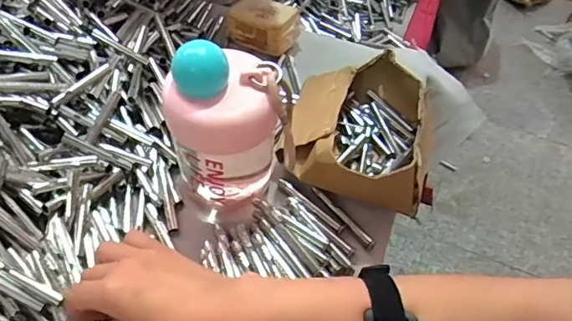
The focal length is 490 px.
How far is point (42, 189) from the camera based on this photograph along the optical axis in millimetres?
414

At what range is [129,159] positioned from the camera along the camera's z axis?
45.9cm

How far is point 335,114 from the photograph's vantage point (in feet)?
1.54

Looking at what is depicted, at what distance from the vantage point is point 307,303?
12.81 inches

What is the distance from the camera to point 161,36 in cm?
57.6

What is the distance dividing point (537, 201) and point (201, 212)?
119.3cm

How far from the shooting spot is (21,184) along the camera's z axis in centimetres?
41.4

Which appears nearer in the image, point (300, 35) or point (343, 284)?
point (343, 284)

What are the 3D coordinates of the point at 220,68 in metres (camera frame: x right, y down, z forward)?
(-0.050, -0.070, 0.371)

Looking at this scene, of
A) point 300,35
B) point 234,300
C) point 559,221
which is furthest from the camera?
point 559,221

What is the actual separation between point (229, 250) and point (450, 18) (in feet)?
4.83

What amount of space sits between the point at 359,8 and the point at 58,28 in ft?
2.24

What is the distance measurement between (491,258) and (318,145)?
94.8 centimetres

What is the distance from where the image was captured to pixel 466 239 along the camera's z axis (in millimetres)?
1254

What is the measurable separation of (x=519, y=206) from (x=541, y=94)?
61.0 cm

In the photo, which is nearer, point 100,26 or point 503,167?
point 100,26

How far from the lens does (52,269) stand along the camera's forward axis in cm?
38.1

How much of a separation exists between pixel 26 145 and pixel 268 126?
0.751 ft

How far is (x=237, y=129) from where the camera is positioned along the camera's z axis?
369 millimetres

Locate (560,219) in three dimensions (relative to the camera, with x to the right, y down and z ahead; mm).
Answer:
(743, 159, 1320)

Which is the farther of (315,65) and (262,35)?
(315,65)

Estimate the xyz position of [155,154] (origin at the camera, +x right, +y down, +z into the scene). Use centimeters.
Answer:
(-12.6, -0.6, 47.3)

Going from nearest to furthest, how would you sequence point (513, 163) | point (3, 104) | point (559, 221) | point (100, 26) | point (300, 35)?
point (3, 104) < point (100, 26) < point (300, 35) < point (559, 221) < point (513, 163)
